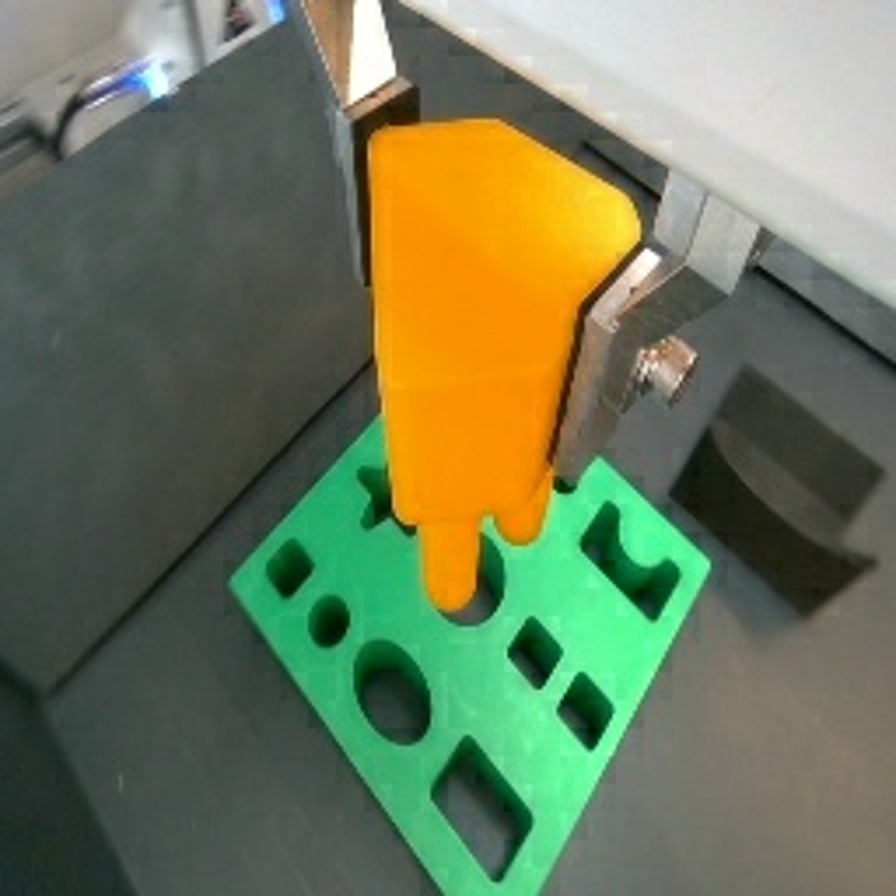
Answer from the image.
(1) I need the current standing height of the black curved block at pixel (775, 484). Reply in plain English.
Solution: It's 6.2 cm tall.
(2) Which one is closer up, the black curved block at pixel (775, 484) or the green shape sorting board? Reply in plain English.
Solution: Looks like the green shape sorting board.
